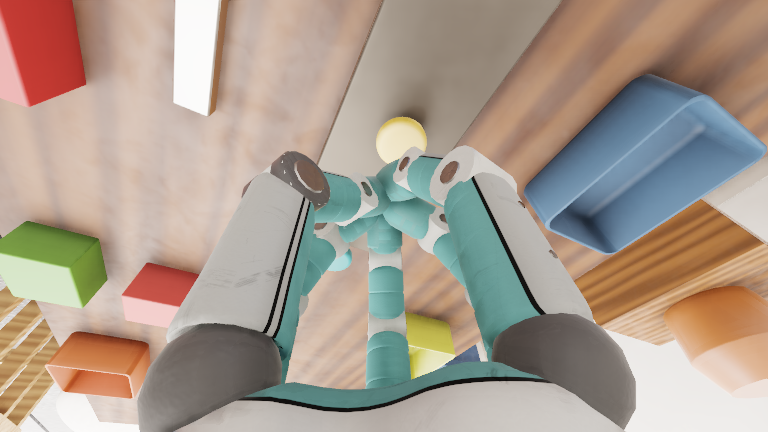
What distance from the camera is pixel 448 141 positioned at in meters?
0.210

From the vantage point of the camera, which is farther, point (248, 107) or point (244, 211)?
point (248, 107)

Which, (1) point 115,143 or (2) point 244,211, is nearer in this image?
(2) point 244,211

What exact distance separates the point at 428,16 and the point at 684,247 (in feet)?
3.544

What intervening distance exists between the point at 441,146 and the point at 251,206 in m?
0.175

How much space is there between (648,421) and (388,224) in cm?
198.4

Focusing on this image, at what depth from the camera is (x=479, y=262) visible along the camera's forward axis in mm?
55

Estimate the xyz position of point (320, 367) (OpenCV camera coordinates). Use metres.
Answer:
(-0.120, 0.286, 0.531)

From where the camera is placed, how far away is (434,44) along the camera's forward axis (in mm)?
169

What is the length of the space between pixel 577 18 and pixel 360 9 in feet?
0.451

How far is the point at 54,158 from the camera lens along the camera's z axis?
9.20 inches

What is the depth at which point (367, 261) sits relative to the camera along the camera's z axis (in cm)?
33.0

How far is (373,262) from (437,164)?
0.068 metres

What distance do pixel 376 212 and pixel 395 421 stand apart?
92 millimetres

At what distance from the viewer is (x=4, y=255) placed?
0.825ft

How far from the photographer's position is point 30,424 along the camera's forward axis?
1559 mm

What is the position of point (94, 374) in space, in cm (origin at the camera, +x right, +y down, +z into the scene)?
(-49.0, 26.8, 47.5)

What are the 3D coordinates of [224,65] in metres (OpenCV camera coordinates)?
(-0.109, -0.103, 0.191)

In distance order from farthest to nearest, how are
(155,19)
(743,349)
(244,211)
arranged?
(743,349)
(155,19)
(244,211)

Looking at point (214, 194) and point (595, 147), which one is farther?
point (214, 194)

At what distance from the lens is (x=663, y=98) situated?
178 millimetres

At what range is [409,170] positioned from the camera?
10.3 cm

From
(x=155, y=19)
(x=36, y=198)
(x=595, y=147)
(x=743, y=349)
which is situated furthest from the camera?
(x=743, y=349)
